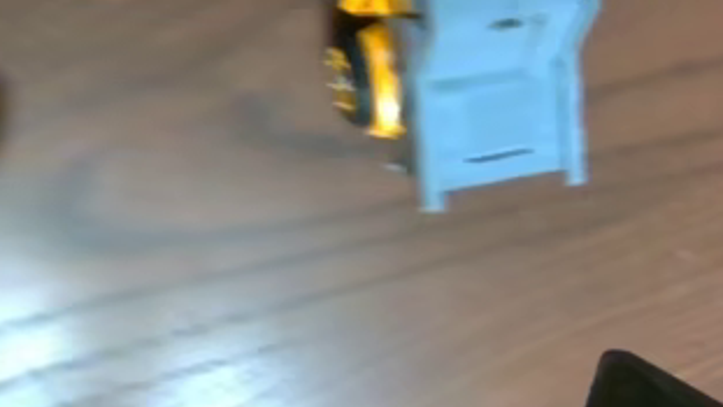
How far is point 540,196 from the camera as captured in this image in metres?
0.30

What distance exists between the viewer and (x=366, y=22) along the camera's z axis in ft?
0.86

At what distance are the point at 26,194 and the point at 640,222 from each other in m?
0.23

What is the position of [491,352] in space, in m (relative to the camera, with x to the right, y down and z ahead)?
(0.048, 0.057, 0.314)

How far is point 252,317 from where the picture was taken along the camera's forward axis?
0.930ft

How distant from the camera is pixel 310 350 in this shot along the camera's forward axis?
293mm

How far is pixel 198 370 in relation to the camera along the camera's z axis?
284 mm

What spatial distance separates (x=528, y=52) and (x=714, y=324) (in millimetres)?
180

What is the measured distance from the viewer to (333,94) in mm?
263

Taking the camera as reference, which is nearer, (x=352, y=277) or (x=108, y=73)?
(x=108, y=73)

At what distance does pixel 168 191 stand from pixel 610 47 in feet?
0.55

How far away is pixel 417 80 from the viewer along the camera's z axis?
0.675ft

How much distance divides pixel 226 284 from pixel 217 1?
0.337ft

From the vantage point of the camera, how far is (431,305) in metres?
0.30

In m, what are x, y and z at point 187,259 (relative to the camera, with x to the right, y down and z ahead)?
(-0.063, 0.020, 0.270)

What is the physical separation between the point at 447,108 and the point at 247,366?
0.13 m

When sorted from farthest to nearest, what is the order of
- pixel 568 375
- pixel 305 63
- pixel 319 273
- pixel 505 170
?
pixel 568 375
pixel 319 273
pixel 305 63
pixel 505 170

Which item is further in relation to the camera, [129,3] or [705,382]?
[705,382]

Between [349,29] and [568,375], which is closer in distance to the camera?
[349,29]

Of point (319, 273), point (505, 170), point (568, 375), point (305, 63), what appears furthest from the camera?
point (568, 375)

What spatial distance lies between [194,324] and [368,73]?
0.377 feet

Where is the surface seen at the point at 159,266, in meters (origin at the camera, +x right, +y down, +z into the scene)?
(-0.073, 0.023, 0.268)

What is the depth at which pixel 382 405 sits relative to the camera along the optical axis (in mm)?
308
